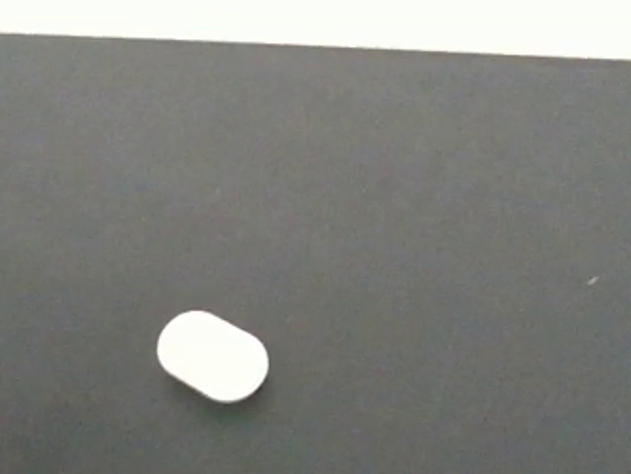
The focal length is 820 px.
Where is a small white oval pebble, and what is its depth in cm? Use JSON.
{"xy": [211, 353], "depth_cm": 44.9}
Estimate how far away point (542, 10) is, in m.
0.597
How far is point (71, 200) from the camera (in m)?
0.598
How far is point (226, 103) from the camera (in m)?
0.642
